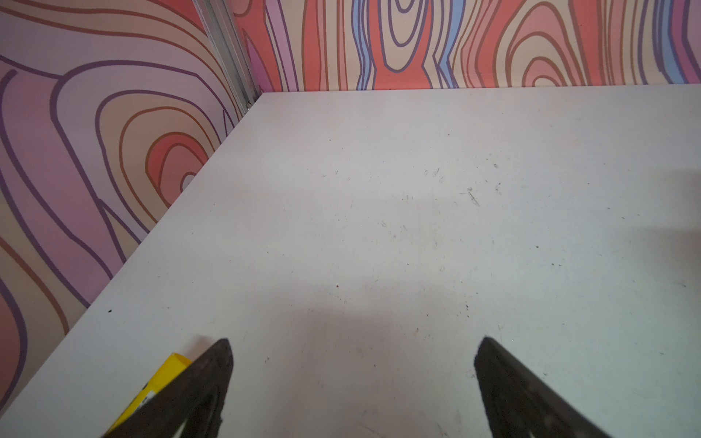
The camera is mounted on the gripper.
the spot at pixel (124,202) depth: 0.279 m.
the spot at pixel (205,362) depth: 0.082 m.
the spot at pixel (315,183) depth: 0.262 m.
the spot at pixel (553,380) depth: 0.138 m.
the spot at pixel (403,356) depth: 0.153 m.
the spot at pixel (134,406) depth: 0.129 m.
